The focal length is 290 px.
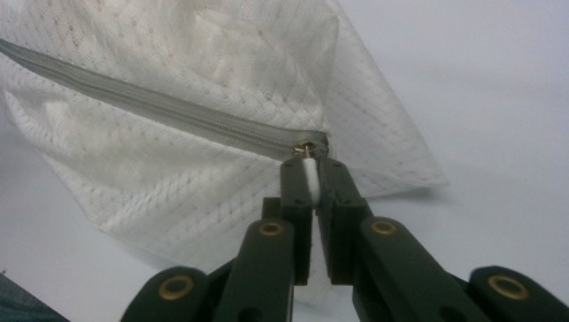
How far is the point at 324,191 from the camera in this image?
0.08m

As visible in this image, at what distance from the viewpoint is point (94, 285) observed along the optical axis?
0.22m

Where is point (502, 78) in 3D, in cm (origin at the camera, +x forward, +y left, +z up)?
(19.5, -14.7, 5.6)

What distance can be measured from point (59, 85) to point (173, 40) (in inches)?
3.05

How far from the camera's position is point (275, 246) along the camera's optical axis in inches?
2.45

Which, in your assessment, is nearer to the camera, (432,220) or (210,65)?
(210,65)

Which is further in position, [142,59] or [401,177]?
[401,177]

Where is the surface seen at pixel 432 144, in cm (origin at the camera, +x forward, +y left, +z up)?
(19.3, -9.9, 1.1)

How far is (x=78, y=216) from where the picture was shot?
23.6 centimetres

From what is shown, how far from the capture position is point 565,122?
17.9cm

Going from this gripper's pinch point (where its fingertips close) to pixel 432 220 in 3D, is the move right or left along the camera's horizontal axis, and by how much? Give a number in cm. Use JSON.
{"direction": "right", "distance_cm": 8.3}

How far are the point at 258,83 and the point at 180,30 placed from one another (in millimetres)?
39

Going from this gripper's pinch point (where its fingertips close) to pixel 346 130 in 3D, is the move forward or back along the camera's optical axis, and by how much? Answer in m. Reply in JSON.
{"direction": "forward", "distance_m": 0.059}

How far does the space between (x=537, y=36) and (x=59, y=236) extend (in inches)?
15.14

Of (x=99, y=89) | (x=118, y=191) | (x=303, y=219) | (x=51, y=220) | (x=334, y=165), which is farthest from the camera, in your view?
(x=51, y=220)

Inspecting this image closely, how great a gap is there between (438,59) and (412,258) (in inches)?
7.79

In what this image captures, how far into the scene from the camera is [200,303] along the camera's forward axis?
5.0 cm

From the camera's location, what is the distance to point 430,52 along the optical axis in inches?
8.36

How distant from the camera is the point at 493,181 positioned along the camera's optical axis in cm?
17.8

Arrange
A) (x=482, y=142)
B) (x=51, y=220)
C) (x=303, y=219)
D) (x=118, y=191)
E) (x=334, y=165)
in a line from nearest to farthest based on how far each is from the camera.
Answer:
1. (x=303, y=219)
2. (x=334, y=165)
3. (x=118, y=191)
4. (x=482, y=142)
5. (x=51, y=220)

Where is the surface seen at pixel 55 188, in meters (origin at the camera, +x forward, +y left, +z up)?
(0.248, 0.196, -0.024)

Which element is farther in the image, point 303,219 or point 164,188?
point 164,188

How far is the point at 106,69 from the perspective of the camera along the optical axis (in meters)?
0.13

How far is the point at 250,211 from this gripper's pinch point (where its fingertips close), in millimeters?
37

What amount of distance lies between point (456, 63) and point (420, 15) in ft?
0.16

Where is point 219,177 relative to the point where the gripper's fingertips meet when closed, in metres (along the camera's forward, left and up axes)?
(0.021, 0.038, -0.001)

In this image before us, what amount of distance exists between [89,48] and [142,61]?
0.115 ft
